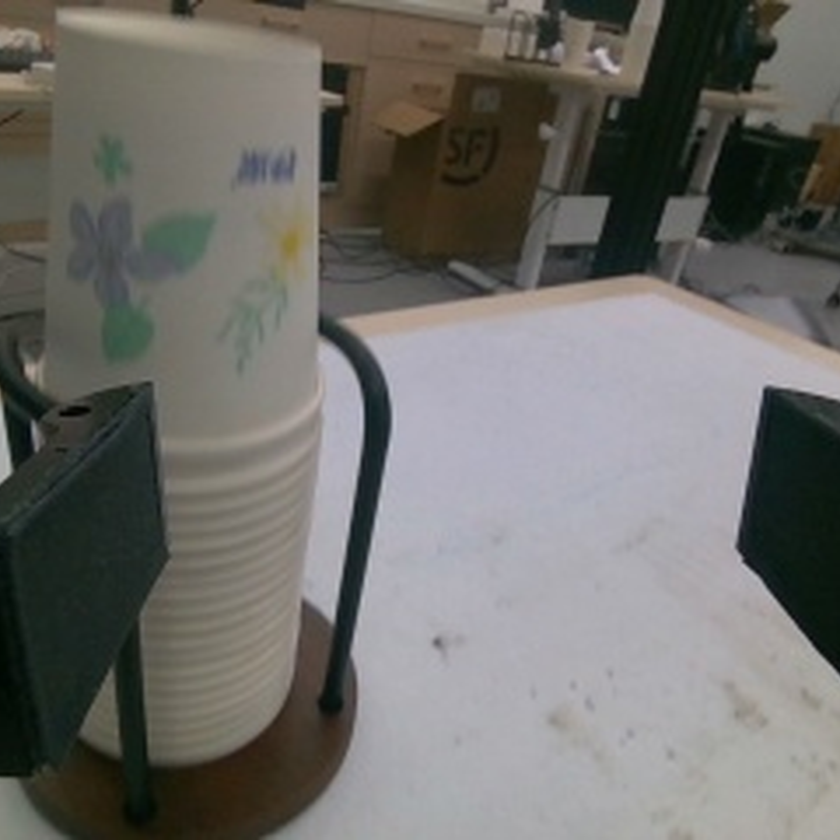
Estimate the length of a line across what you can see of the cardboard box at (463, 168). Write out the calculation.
True span ≈ 62.0 cm
Edge pixels: (463, 75), (463, 253)
Apparent span = 253 - 75 = 178 px
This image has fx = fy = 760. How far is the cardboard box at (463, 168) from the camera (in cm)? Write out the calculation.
Depth = focal length × true span / apparent span = 760 × 62.0 / 178 = 264.7 cm
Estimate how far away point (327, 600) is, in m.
0.303
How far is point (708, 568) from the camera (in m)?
0.356
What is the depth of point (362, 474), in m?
0.199
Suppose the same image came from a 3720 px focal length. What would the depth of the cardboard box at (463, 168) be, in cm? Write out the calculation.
Depth = focal length × true span / apparent span = 3720 × 62.0 / 178 = 1295.7 cm
